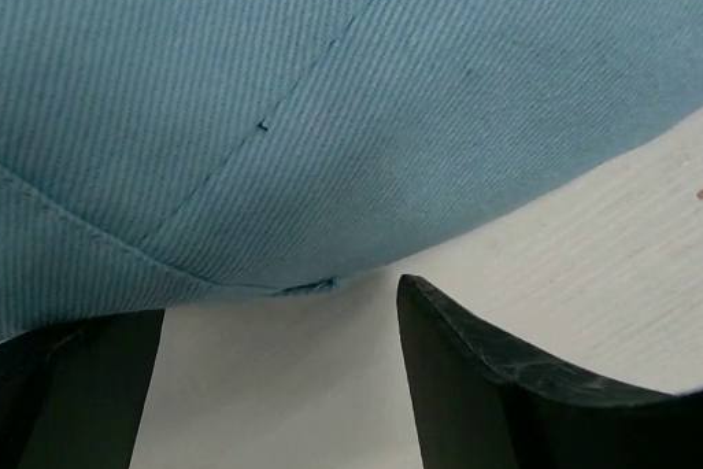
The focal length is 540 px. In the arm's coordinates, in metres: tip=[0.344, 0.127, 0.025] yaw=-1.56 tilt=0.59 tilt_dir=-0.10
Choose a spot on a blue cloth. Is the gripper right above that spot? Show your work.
Blue cloth: pixel (148, 99)
Spot straight below the gripper: (277, 273)
Gap right in the image ≈ -0.025 m
Gap up in the image ≈ 0.053 m
Image right, in the arm's axes = (cos(yaw), sin(yaw)) = (cos(-1.56), sin(-1.56)) = (0.011, -1.000)
Image up, in the arm's axes = (-sin(yaw), cos(yaw)) = (1.000, 0.011)
Move = gap right × image right + gap up × image up = -0.025 × (0.011, -1.000) + 0.053 × (1.000, 0.011) = (0.053, 0.026) m
Goal = tip + move = (0.344, 0.127) + (0.053, 0.026) = (0.397, 0.153) m
Distance to move = √(0.053² + 0.026²) = 0.059 m
Lined up (within 0.02 m)? 0.059 ≥ 0.02, so no
